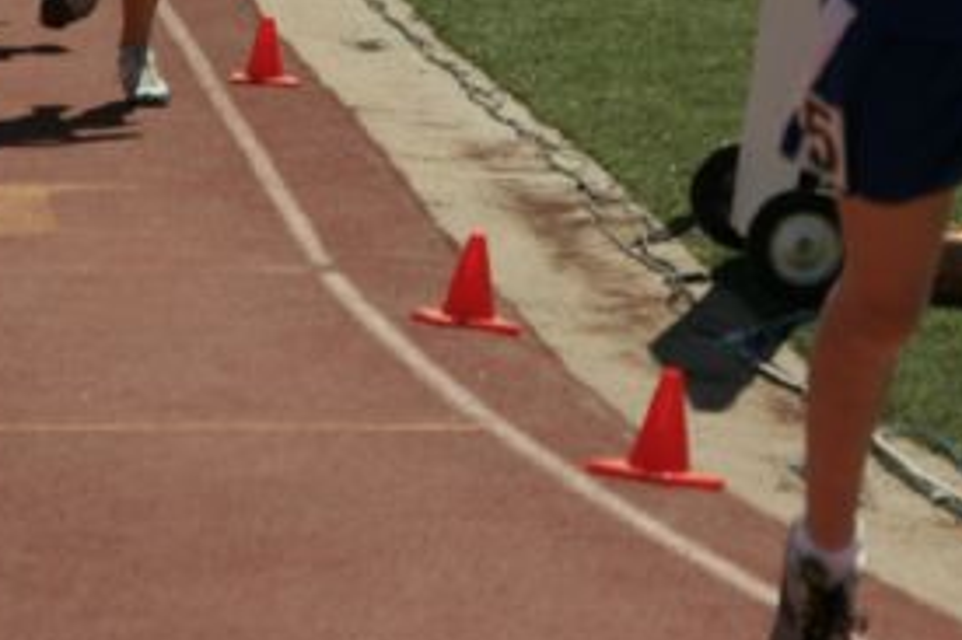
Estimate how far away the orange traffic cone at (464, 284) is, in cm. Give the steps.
Opposite edges: (415, 321), (516, 321)
True span ≈ 21.6 cm
Span in pixels = 516 − 415 = 101 px
Focal length ≈ 4450 px
Depth = focal length × true span ÷ span in pixels = 4450 × 21.6 ÷ 101 = 951.7 cm
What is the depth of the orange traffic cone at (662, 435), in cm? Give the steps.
Opposite edges: (596, 474), (715, 474)
True span ≈ 21.7 cm
Span in pixels = 715 − 596 = 119 px
Depth = focal length × true span ÷ span in pixels = 4450 × 21.7 ÷ 119 = 811.5 cm
